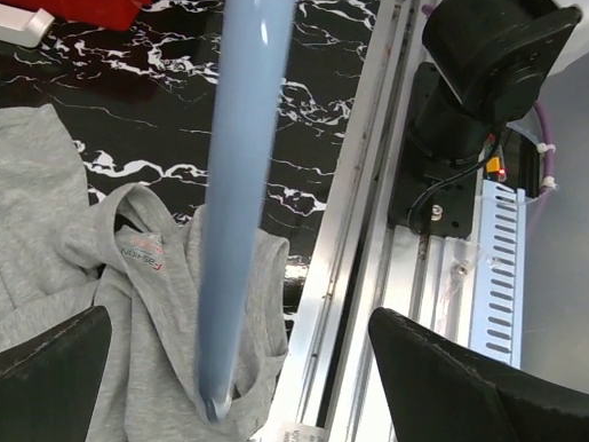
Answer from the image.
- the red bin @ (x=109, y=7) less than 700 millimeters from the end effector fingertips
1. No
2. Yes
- 2. Yes
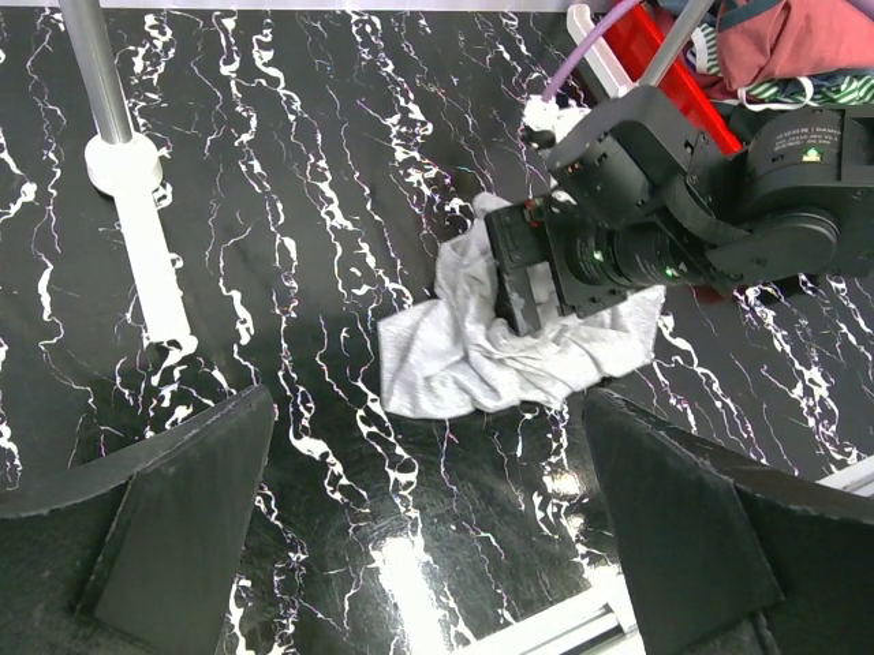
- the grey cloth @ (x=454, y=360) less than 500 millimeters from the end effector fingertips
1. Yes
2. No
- 1. Yes
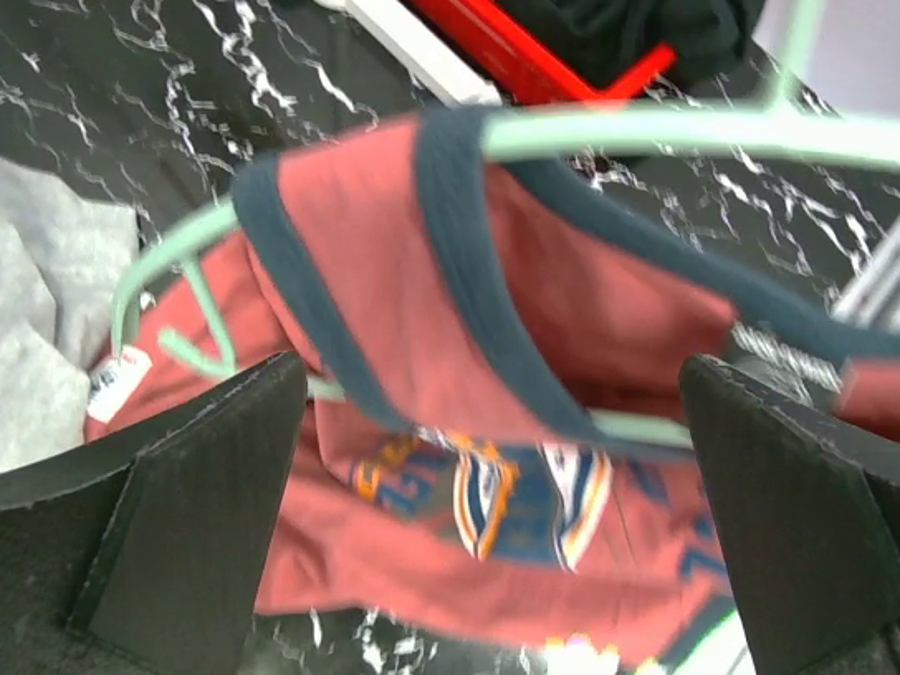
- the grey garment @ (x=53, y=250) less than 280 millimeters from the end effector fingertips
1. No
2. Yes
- 1. No
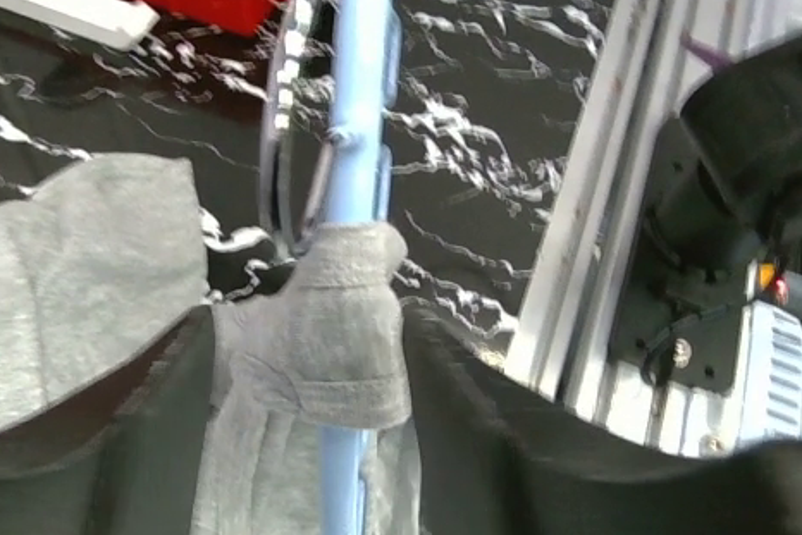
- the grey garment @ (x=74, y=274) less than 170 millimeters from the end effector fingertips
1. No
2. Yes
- 1. No
